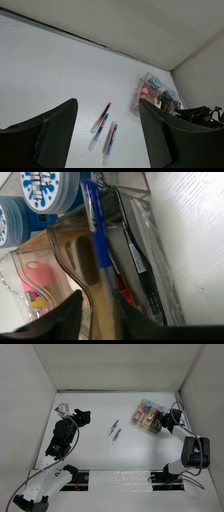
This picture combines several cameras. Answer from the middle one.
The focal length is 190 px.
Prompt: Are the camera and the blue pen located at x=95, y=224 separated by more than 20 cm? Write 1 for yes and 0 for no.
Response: 0

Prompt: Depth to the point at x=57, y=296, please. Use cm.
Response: 27.1 cm.

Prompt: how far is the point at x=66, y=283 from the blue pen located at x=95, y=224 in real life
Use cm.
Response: 15.5 cm.

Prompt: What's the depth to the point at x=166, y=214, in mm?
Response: 178 mm.

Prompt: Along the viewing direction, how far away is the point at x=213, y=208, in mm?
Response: 155 mm.

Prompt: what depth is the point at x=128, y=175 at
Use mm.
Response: 163 mm.

